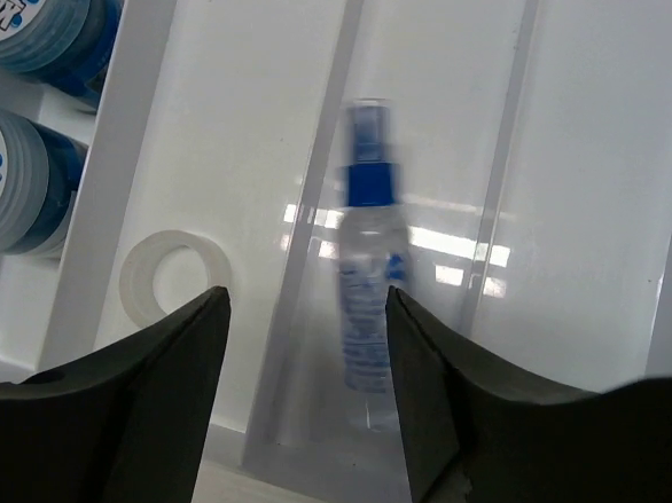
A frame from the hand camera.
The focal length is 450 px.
**Please determine whether the point at (641, 32) is closer to the camera than the point at (430, 405). (yes/no)**
No

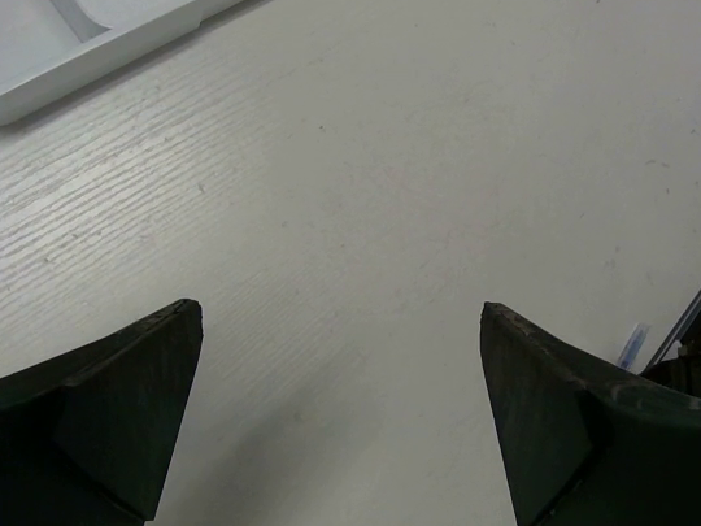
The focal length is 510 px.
**Please determine whether the point at (467, 357) is closer to the camera than the point at (253, 324). (yes/no)**
No

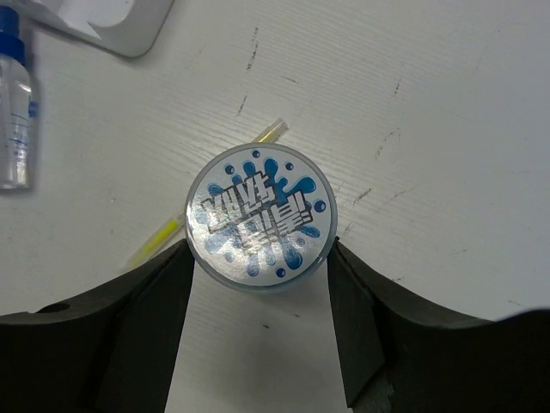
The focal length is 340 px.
**Please determine whether the point at (253, 188) is closer to the camera than the point at (145, 63). (yes/no)**
Yes

